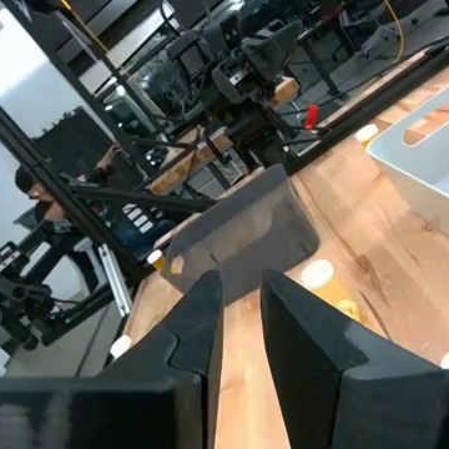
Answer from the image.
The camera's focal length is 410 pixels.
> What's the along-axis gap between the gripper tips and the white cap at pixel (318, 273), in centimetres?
Looks like 19.1 cm.
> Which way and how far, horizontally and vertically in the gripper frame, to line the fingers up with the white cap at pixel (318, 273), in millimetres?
The alignment correction needed for the white cap at pixel (318, 273) in the end effector's frame is 75 mm to the right and 95 mm down.
